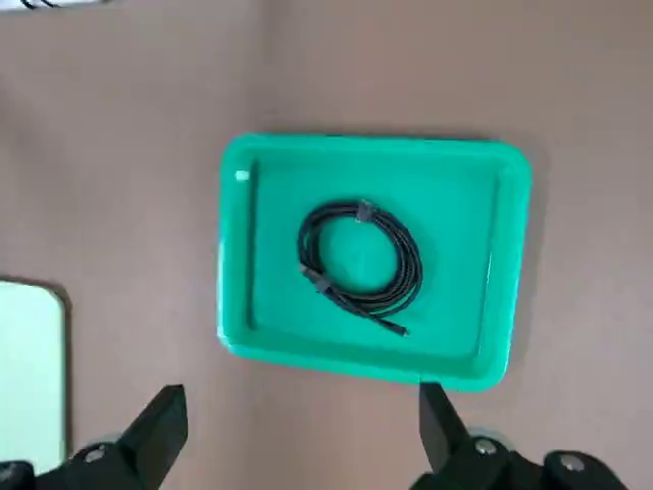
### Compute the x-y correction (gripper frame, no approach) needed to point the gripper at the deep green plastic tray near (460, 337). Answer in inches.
right by 6.2 inches, down by 3.2 inches

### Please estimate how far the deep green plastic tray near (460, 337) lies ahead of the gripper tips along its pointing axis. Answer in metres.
0.284 metres

